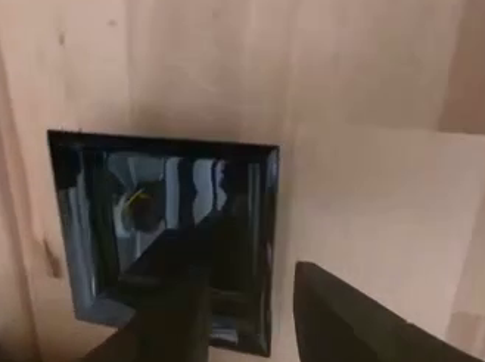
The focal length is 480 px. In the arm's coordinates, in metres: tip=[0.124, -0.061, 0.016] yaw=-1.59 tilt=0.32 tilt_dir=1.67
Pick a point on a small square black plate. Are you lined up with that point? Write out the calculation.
Small square black plate: at (161, 234)
Going straight down, the gripper lands at: (263, 262)
Gap right in the image ≈ -0.027 m
Gap up in the image ≈ 0.003 m
Image right, in the arm's axes = (cos(yaw), sin(yaw)) = (cos(-1.59), sin(-1.59)) = (-0.019, -1.000)
Image up, in the arm's axes = (-sin(yaw), cos(yaw)) = (1.000, -0.019)
Move = gap right × image right + gap up × image up = -0.027 × (-0.019, -1.000) + 0.003 × (1.000, -0.019) = (0.004, 0.027) m
New position = tip + move = (0.124, -0.061) + (0.004, 0.027) = (0.128, -0.034) m
Length of the move = √(0.004² + 0.027²) = 0.027 m
Lined up (within 0.02 m)? 0.027 ≥ 0.02, so no
